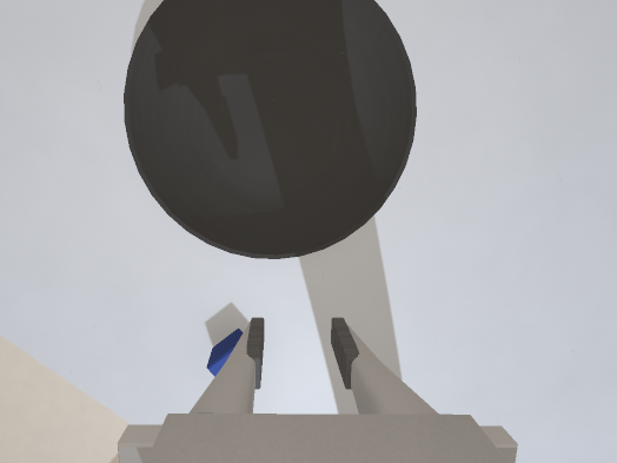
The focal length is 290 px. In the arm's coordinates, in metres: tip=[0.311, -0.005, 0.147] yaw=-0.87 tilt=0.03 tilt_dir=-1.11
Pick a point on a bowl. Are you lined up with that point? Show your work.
Bowl: pixel (270, 106)
Spot straight below the gripper: (284, 263)
Offset right in the image: about -0.012 m
Offset up in the image: about 0.120 m
Image right, in the arm's axes = (cos(yaw), sin(yaw)) = (cos(-0.87), sin(-0.87)) = (0.645, -0.764)
Image up, in the arm's axes = (-sin(yaw), cos(yaw)) = (0.764, 0.645)
Move = offset right * image right + offset up * image up = -0.012 * (0.645, -0.764) + 0.120 * (0.764, 0.645) = (0.084, 0.087) m
Target = tip + move = (0.311, -0.005) + (0.084, 0.087) = (0.395, 0.082) m
Length of the move = sqrt(0.084^2 + 0.087^2) = 0.121 m
Lined up (within 0.02 m)? 0.121 >= 0.02, so no
